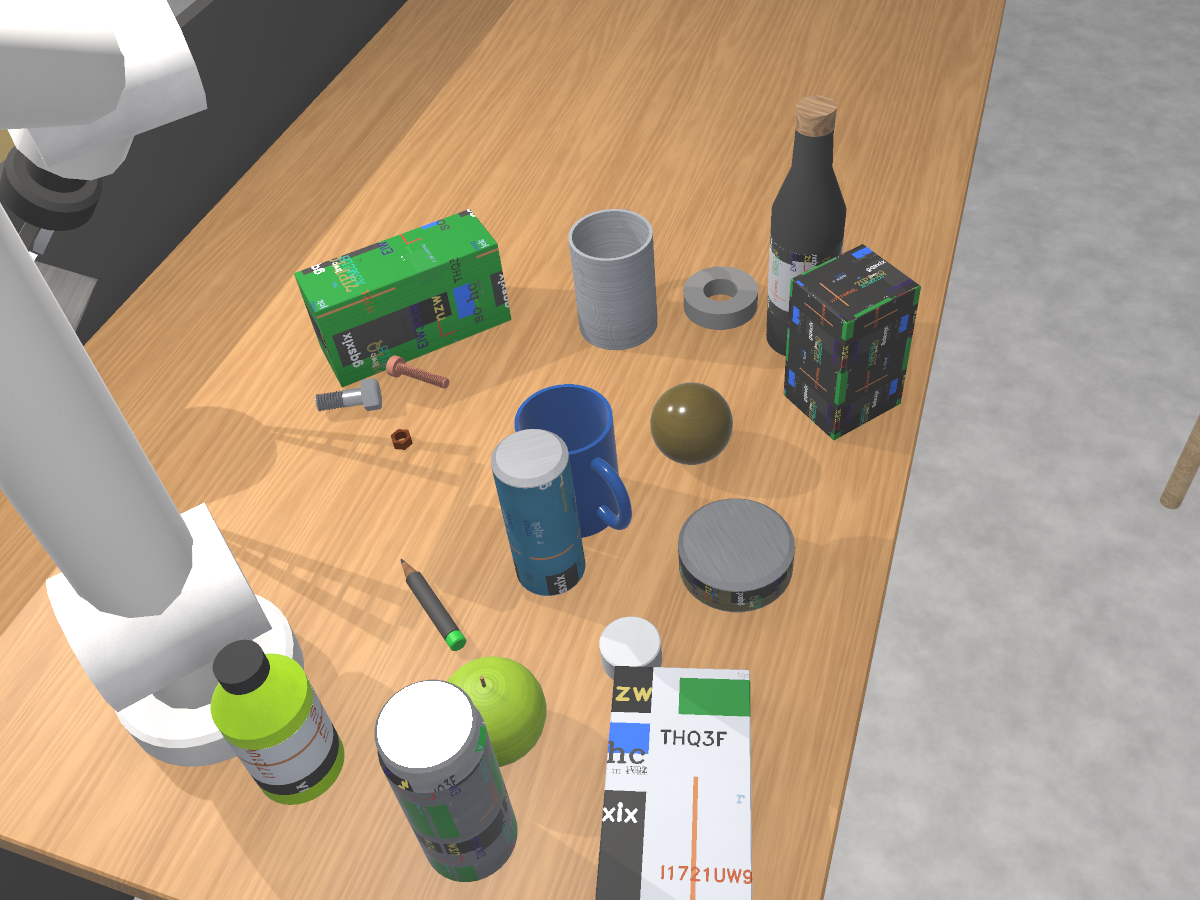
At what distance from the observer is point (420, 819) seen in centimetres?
60.7

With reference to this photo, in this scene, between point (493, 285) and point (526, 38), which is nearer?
point (493, 285)

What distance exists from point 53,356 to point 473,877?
38.6cm

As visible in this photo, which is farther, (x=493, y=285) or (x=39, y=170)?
(x=493, y=285)

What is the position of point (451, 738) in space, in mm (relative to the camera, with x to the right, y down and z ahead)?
(-79, 153, 576)

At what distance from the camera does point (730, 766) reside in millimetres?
675

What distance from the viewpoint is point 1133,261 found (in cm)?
193.6

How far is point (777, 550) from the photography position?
30.88 inches

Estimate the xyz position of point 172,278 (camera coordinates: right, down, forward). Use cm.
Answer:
(-44.1, -17.7, 112.1)

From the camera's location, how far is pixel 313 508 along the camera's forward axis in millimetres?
894

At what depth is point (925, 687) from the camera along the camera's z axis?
140.9 cm

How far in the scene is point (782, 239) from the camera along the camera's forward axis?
34.75 inches

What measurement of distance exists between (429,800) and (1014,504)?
123.4cm

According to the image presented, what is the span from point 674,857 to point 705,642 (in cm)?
17.5

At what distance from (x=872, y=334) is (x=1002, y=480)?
90.0 cm

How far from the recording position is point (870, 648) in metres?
0.76

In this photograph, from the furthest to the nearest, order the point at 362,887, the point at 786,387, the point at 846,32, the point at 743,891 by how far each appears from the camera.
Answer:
the point at 846,32 → the point at 786,387 → the point at 362,887 → the point at 743,891

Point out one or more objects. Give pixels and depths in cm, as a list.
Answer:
- bottle [275,723]: 65.5 cm
